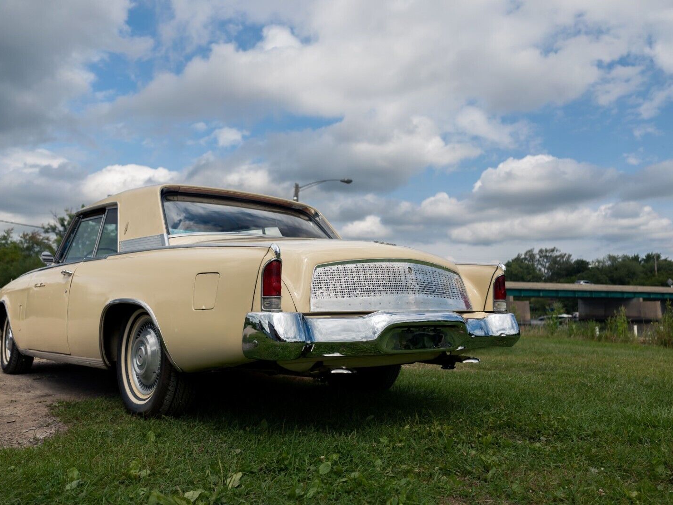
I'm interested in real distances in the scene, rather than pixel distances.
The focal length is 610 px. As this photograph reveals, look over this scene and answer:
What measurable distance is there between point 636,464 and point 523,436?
27.4 inches

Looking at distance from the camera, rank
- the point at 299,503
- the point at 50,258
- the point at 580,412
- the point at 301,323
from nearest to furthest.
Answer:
the point at 299,503 → the point at 301,323 → the point at 580,412 → the point at 50,258

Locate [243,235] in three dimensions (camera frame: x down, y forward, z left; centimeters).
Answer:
(-13, 460, 70)

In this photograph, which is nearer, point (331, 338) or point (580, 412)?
point (331, 338)

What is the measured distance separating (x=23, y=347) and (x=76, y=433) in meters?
2.55

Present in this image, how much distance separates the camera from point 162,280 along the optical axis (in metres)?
3.85

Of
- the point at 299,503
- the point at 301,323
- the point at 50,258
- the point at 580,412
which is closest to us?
the point at 299,503

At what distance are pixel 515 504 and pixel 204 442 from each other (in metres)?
1.75

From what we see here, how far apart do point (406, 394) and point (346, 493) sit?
240 cm

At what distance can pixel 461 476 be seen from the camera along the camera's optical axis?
3067 millimetres

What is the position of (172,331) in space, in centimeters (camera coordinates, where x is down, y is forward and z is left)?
(48, 369, 100)

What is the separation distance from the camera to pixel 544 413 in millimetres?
4266

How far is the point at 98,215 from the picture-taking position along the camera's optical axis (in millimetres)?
5355

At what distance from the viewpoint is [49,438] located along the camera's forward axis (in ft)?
12.0

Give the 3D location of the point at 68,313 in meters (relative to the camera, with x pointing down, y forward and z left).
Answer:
(0.50, 4.93, 2.17)

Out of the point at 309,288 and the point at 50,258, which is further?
the point at 50,258

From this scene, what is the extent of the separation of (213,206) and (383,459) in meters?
2.48

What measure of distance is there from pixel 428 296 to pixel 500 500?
1.35m

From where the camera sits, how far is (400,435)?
143 inches

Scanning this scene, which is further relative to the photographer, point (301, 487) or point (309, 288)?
point (309, 288)

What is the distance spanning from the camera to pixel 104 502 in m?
2.64

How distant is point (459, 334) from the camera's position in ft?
12.2

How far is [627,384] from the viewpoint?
19.9 feet
